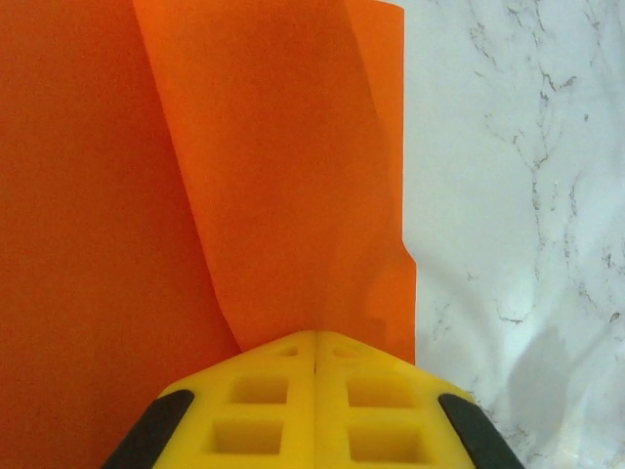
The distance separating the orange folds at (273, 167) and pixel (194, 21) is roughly 2.8 cm.
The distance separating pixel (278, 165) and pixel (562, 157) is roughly 13.9 cm.
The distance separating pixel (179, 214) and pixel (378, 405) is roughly 5.1 cm.
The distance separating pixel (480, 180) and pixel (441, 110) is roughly 3.0 cm.
